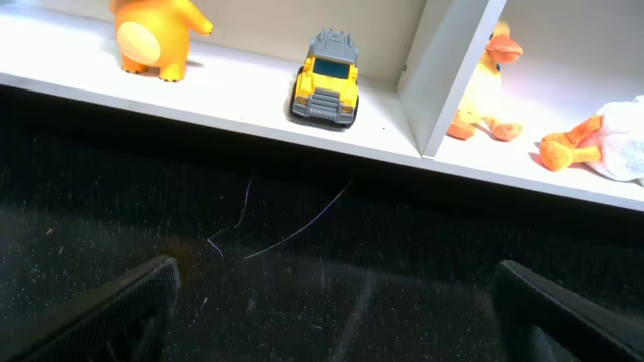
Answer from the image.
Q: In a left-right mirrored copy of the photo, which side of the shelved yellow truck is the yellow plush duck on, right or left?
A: left
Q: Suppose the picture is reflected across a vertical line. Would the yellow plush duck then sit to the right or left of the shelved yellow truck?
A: left
